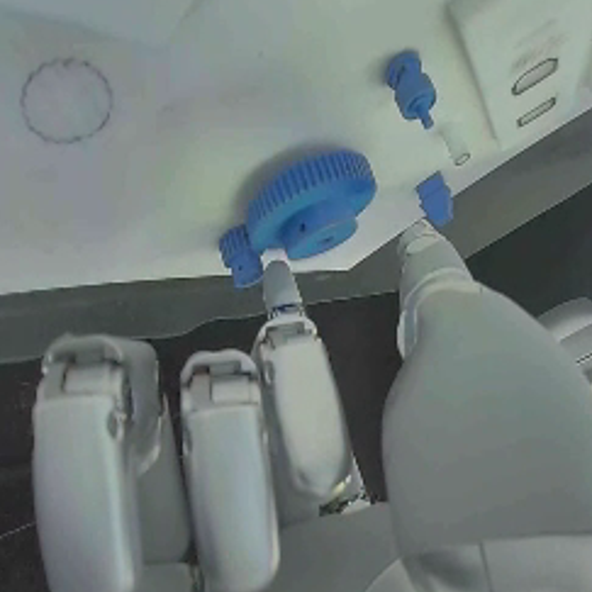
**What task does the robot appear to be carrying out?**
Handling or assembling gears.

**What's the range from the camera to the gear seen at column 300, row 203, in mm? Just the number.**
130

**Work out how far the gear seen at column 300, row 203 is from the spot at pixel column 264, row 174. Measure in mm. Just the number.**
21

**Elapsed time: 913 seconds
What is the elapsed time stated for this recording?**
The stated elapsed time is 913 seconds.

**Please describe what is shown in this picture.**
A light-coloured robotic hand reaches towards a pale surface holding a large blue toothed wheel and several smaller blue parts, with a circular outline visible on the surface to the left.

